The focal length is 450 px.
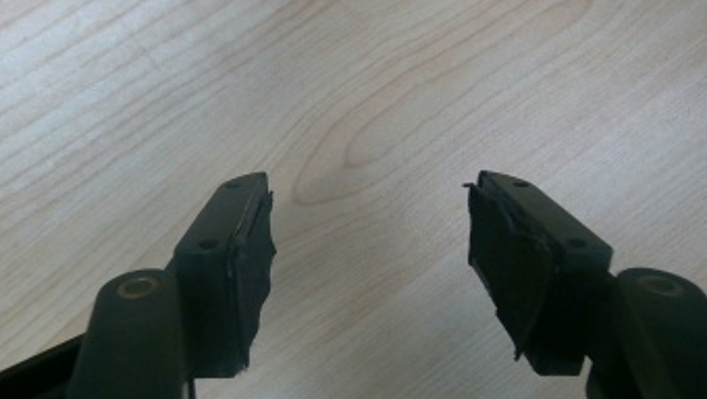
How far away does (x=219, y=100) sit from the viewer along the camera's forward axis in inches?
5.95

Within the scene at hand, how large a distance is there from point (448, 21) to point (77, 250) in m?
0.15

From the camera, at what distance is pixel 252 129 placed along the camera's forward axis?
15.2cm

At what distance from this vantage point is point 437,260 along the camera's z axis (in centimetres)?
16.0

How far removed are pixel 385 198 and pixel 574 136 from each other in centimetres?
7.2

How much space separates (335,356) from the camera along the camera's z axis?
0.16 m

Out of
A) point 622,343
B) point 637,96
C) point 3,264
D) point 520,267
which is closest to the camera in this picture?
point 622,343

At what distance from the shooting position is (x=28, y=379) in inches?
2.55

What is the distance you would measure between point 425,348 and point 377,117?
0.08m

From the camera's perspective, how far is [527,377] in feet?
0.54

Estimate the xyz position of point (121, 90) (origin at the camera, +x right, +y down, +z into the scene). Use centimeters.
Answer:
(-7.7, -3.6, 14.8)

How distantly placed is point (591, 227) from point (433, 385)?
8.1cm

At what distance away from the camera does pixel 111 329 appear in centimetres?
6.3

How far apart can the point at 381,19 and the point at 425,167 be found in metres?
0.05

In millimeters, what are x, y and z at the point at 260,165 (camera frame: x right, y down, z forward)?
(-32, -12, 153)

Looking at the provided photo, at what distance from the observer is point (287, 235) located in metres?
0.15

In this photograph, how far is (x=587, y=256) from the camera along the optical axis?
2.99 inches

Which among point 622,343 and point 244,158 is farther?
point 244,158

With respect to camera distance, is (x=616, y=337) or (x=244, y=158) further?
(x=244, y=158)

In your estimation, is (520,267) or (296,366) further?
(296,366)

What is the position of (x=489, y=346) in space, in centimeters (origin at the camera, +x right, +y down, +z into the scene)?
(4.9, 5.3, 16.2)

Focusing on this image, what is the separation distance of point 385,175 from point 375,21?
53 millimetres

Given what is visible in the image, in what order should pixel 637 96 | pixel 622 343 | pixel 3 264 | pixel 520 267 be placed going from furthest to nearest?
1. pixel 637 96
2. pixel 3 264
3. pixel 520 267
4. pixel 622 343
